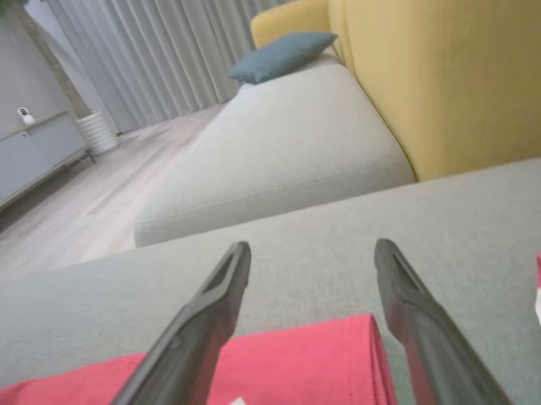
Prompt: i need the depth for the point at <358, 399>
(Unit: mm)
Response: Depth: 138 mm.

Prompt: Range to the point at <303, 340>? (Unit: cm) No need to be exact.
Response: Around 18 cm.

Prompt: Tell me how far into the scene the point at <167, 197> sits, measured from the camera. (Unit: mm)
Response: 641 mm, roughly.

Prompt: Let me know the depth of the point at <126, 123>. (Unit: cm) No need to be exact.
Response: Looks like 405 cm.

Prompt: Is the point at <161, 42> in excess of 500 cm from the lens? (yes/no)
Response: No

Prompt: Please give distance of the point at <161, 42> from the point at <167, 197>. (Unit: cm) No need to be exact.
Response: About 348 cm.

